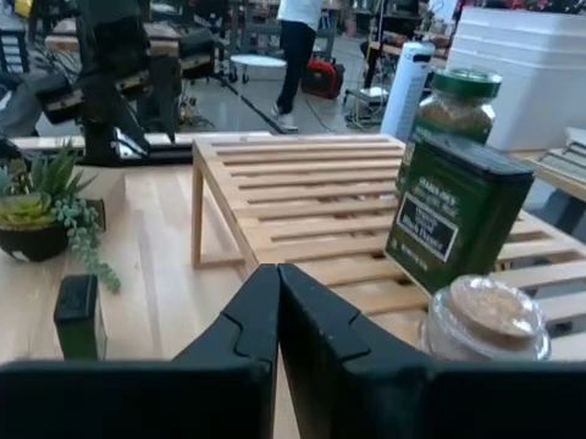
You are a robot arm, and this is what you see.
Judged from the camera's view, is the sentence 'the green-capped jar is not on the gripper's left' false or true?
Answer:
true
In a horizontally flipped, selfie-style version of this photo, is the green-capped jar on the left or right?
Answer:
left
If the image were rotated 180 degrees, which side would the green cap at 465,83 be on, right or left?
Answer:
left
